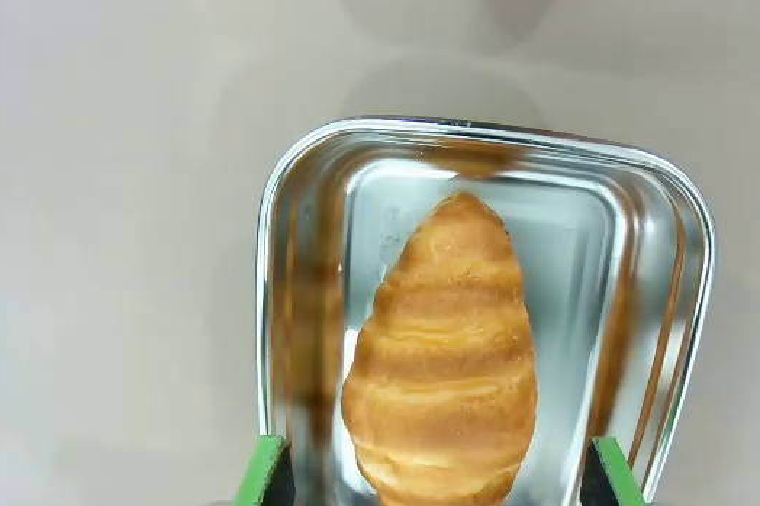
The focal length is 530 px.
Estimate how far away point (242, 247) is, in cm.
19.4
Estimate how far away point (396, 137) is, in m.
0.138
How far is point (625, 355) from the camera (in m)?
0.178
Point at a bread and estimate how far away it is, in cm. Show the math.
Pixel: (440, 393)
Opposite edges: (358, 336), (535, 410)
Size in the image = sqrt((535 - 358)^2 + (410 - 336)^2) = 192 px
True size: about 6.4 cm
Depth = focal length * true size / size in the image = 530 * 6.4 / 192 = 17.7 cm
